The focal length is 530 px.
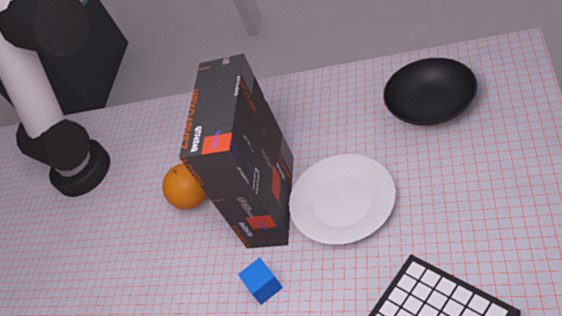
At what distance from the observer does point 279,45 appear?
2.167 meters

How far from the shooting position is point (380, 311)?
62.4cm

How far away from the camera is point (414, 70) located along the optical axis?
0.826m

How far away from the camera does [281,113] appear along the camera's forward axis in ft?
2.913

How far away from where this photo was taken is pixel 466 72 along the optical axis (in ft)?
2.579

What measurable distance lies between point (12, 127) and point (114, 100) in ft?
3.965

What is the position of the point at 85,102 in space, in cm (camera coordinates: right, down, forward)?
(-81.0, -23.0, 216.3)

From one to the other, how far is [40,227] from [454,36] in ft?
4.978

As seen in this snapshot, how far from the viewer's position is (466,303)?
60.4 cm

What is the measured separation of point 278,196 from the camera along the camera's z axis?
717mm

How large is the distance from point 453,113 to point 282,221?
284mm

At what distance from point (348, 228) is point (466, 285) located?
0.160 m

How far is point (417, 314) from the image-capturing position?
0.612 m

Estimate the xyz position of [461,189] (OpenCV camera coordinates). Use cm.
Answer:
(23.0, 4.1, 70.6)

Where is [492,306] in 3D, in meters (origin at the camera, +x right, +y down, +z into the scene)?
(0.226, 0.159, 0.592)

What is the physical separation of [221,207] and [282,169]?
0.418 feet

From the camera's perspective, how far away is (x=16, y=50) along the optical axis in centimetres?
75.9

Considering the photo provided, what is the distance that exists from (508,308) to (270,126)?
13.92 inches
